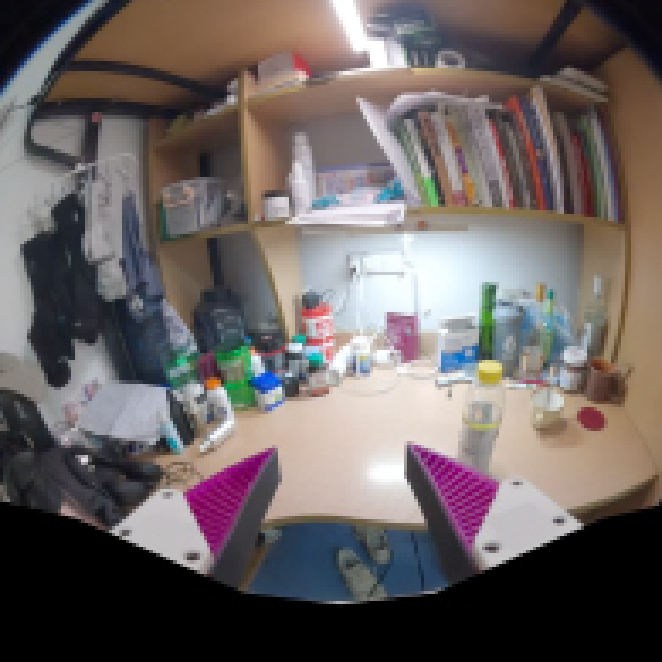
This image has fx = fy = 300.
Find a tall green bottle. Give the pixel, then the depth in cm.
487,320, 81cm
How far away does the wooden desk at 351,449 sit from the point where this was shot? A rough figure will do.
Roughly 60cm
